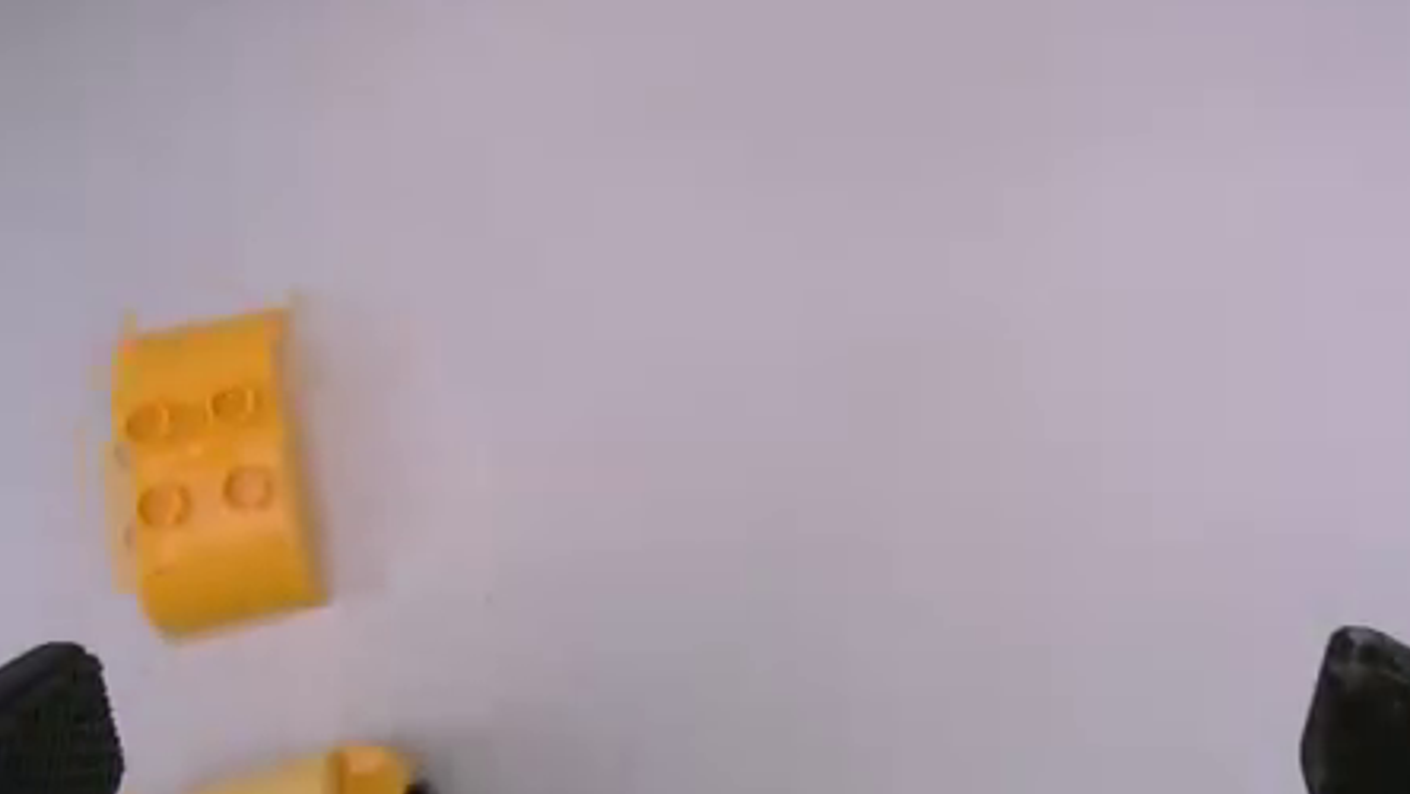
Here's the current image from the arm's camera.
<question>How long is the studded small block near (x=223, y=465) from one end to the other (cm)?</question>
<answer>~6.1 cm.</answer>
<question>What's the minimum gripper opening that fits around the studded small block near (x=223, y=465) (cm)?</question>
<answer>~3.6 cm.</answer>
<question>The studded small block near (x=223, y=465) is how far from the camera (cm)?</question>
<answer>~24.0 cm.</answer>
